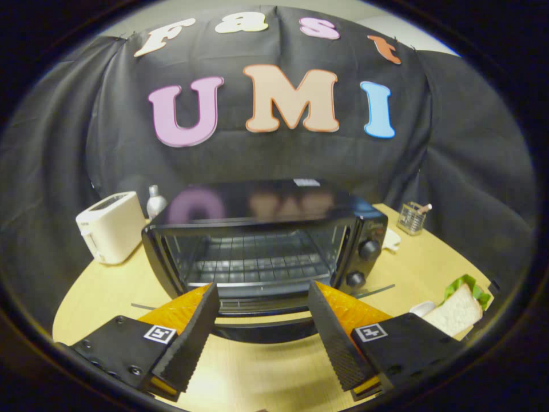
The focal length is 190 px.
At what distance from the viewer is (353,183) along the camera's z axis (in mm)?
735

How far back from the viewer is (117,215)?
0.35 meters

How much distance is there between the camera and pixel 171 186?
0.66m

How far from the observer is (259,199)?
266mm

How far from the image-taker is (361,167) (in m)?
0.71

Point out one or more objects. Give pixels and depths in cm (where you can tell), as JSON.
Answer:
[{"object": "small pale bottle", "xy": [155, 201], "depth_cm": 41.5}, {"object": "round wooden counter", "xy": [412, 268], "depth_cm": 34.6}, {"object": "toaster oven", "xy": [269, 246]}, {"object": "small wire holder", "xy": [410, 217]}, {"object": "white toaster", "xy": [112, 226], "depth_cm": 32.3}]

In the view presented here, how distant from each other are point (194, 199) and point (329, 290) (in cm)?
23.7

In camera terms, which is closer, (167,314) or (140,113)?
(167,314)

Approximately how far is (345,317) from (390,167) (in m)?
0.85

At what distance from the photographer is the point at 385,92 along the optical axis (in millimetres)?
573

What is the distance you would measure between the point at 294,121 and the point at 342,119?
0.20 metres

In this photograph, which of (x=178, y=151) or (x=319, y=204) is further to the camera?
(x=178, y=151)

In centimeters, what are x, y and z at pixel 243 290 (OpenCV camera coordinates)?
(-4.8, 15.6, 26.9)

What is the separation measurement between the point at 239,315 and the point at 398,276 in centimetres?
35.1

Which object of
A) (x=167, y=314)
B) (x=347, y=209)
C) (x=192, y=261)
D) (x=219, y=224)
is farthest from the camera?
(x=192, y=261)

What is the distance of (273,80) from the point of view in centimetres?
52.0

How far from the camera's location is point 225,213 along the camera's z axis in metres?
0.21

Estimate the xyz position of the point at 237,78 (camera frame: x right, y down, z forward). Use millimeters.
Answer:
(-125, -525, 511)
